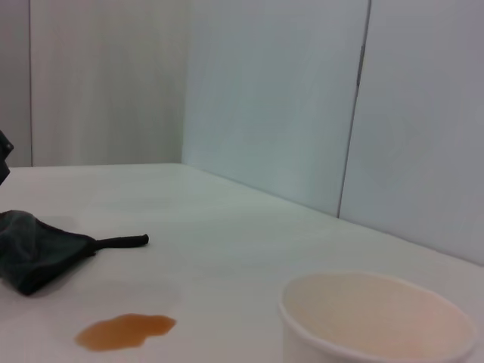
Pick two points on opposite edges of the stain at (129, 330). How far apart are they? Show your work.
Real span: about 6.0 cm
Endpoints: (76, 338), (175, 324)
Span in the image = sqrt((175 - 76)^2 + (338 - 324)^2) = 100 px
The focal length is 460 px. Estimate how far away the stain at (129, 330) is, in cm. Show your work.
Distance from the camera = focal length * real span / span in the image = 460 * 6.0 / 100 = 27.6 cm
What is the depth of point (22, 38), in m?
1.528
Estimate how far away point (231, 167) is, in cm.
76.1
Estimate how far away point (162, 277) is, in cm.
37.4
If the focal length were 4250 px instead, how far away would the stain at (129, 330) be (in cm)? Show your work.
Distance from the camera = focal length * real span / span in the image = 4250 * 6.0 / 100 = 255.0 cm
